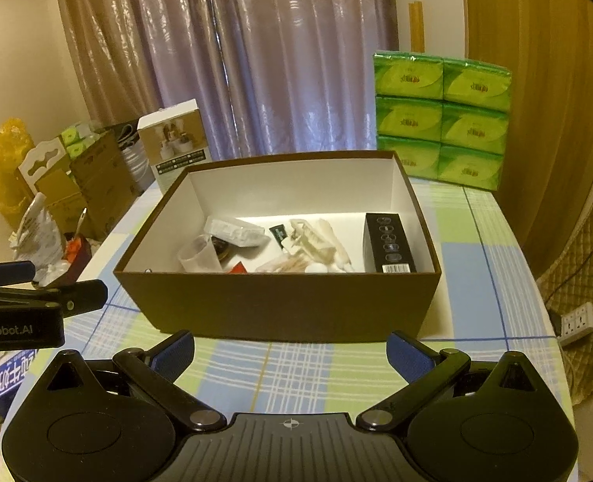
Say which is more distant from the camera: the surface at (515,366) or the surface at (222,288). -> Farther: the surface at (222,288)
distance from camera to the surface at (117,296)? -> The depth is 42.0 centimetres.
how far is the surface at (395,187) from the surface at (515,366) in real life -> Looks like 39.2 centimetres.
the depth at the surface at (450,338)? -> About 30.4 centimetres.
